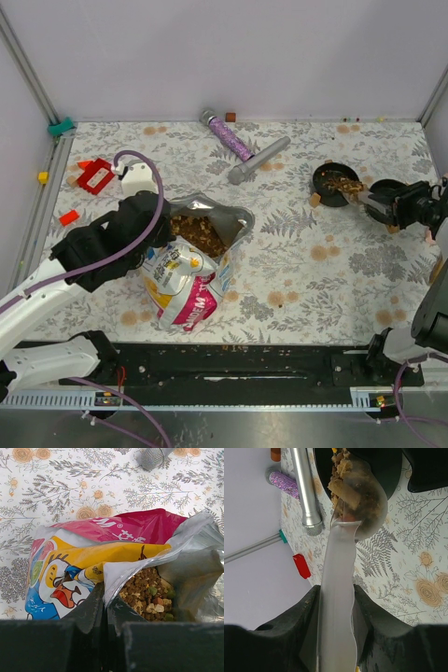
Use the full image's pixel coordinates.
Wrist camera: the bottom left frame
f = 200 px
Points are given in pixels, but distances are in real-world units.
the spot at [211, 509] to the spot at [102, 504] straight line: 0.261 meters
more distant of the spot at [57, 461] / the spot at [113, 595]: The spot at [57, 461]
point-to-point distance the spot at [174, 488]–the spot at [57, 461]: 0.268 meters
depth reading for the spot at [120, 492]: 0.438 meters
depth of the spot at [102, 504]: 0.426 meters
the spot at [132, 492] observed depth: 0.444 meters
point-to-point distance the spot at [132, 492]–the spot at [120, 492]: 0.027 meters
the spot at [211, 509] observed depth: 0.478 meters
